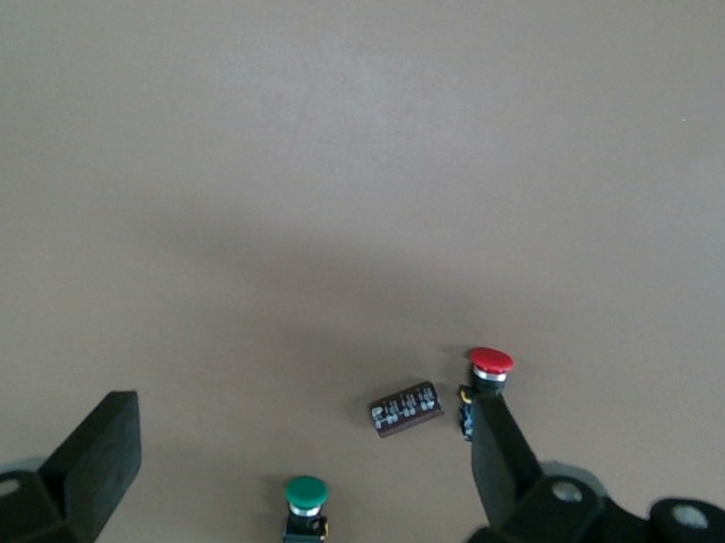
The Euclidean distance from the gripper fingertips to the green-capped button is 402 mm.
